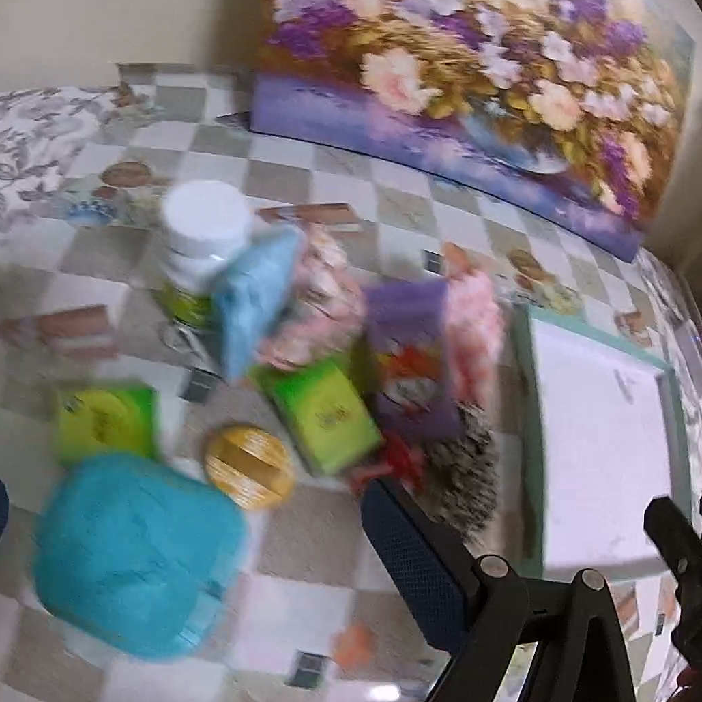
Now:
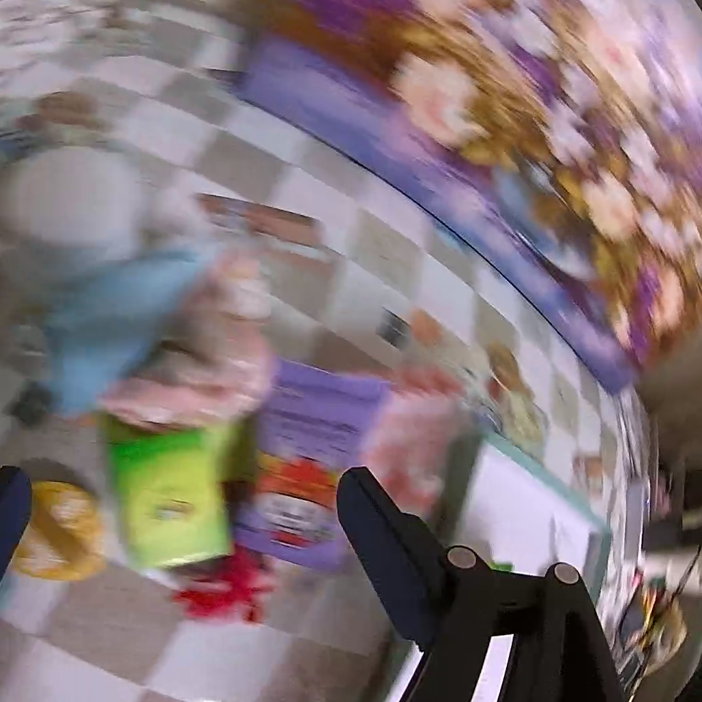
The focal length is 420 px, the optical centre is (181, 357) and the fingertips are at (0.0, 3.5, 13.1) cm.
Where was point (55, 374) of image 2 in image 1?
[212, 356]
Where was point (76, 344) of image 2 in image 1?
[232, 317]
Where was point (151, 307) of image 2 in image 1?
[278, 270]
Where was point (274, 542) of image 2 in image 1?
[408, 419]
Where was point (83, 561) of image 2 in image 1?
[280, 483]
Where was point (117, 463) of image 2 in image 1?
[281, 398]
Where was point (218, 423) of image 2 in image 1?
[341, 350]
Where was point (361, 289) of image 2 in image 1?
[398, 241]
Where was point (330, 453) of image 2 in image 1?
[423, 338]
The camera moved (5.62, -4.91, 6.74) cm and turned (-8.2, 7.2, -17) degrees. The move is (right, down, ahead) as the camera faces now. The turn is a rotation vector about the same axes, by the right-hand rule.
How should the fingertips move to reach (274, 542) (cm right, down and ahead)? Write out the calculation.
Same point in image 1: (408, 419)
Lens distortion: large, but it mostly cancels out here
Without the rotation = (408, 419) rotated by (8.2, -7.2, 17) degrees = (324, 409)
Parallax in y = 409 - 542 = -133 px
Pixels from centre = 409 - 357 = 52 px
Depth = (focal length · move down - pixels from centre · move ahead) / parallax = (420 · (-4.91) - 52 · 6.74) / (-133) = (-2062.2 - 350.48) / (-133) = -2412.68 / (-133) = 18.1 cm
Right of the camera ≈ 4.4 cm
Down from the camera ≈ 8.7 cm
From the fingertips = (right, down, depth) - fingertips = (4.4, 8.7, 18.1) - (0.0, 3.5, 13.1) = (4.4, 5.2, 5.0) cm
Would the fingertips close on that exact spot? no
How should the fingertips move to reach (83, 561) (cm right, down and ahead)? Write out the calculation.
Same point in image 1: (280, 483)
Lens distortion: too large to triangulate
Estimated depth ≈ 18.1 cm
Right of the camera ≈ -4.7 cm
Down from the camera ≈ 9.8 cm
From the fingertips = (right, down, depth) - fingertips = (-4.7, 9.8, 18.1) - (0.0, 3.5, 13.1) = (-4.7, 6.3, 5.0) cm
Would the fingertips close on that exact spot? no
